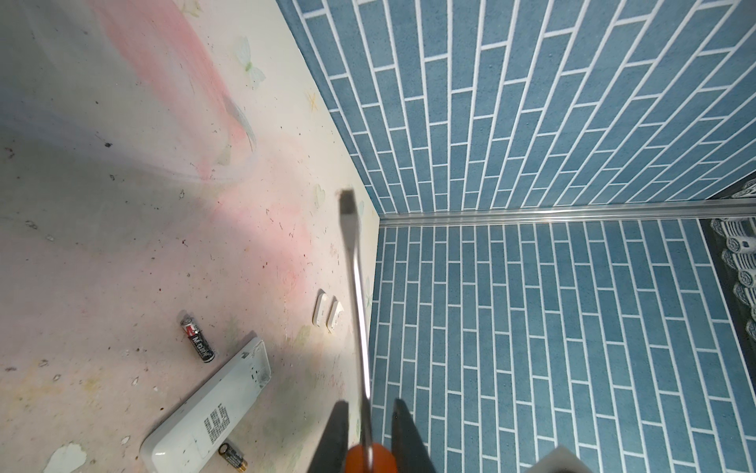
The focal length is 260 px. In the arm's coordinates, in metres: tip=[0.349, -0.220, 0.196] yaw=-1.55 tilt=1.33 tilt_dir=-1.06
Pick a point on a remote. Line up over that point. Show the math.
Remote: pixel (213, 413)
Spot straight below the gripper: (365, 412)
Gap right in the image ≈ 0.098 m, ignoring height (the point only appears left of the landing spot because of the viewpoint)
Gap up in the image ≈ -0.073 m
Image right, in the arm's axes = (cos(yaw), sin(yaw)) = (cos(-1.55), sin(-1.55)) = (0.021, -1.000)
Image up, in the arm's axes = (-sin(yaw), cos(yaw)) = (1.000, 0.021)
Move = gap right × image right + gap up × image up = 0.098 × (0.021, -1.000) + (-0.073) × (1.000, 0.021) = (-0.071, -0.100) m
Target = tip + move = (0.349, -0.220) + (-0.071, -0.100) = (0.278, -0.320) m
Length of the move = √((-0.071)² + (-0.100)²) = 0.123 m
Lined up already (within 0.02 m)? 0.123 ≥ 0.02, so no
